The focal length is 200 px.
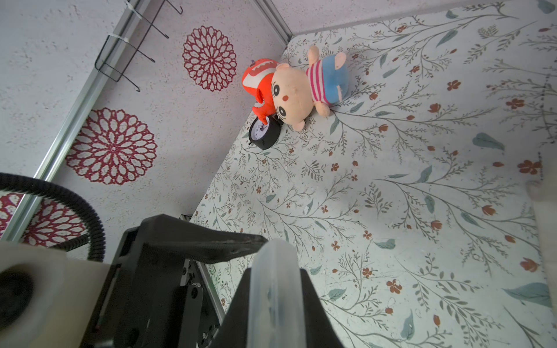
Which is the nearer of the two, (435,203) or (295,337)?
(295,337)

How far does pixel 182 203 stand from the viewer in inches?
28.92

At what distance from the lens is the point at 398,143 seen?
323mm

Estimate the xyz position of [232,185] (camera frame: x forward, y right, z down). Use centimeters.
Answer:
(59.4, -13.4, 4.2)

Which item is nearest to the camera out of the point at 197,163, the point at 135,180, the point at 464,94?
the point at 464,94

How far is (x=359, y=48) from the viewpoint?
455 mm

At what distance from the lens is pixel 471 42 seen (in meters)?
0.308

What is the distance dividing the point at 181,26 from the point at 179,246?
0.632 meters

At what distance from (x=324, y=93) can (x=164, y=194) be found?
61.1 cm

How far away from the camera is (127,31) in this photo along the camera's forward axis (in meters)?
0.464

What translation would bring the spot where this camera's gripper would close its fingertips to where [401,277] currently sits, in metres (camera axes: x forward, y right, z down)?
(0.166, 0.168, 0.084)

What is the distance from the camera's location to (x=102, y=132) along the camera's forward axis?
1.739ft

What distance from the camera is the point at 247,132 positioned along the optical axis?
0.643m

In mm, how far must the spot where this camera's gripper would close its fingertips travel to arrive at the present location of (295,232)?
304

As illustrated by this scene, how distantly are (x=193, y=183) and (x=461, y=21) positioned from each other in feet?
2.605

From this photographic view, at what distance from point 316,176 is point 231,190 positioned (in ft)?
0.933

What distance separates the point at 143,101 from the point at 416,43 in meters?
0.675

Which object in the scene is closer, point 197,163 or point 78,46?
point 78,46

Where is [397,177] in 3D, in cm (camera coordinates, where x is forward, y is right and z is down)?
(30.7, 19.1, 1.1)

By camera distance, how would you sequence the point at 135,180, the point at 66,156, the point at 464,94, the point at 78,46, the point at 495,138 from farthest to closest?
the point at 135,180 > the point at 66,156 > the point at 78,46 > the point at 464,94 > the point at 495,138

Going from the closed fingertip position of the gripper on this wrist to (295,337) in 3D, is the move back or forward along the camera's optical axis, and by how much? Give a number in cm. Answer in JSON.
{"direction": "back", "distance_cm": 3.1}

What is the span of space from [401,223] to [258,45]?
2.223 ft

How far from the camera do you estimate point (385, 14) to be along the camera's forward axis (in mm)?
448

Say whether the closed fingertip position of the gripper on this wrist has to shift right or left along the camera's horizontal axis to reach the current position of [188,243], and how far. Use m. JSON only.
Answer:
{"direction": "left", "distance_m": 0.058}

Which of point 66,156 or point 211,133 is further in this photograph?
point 211,133

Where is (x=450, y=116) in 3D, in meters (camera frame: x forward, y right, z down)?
(0.290, 0.261, -0.075)

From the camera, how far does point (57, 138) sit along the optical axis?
46.4cm
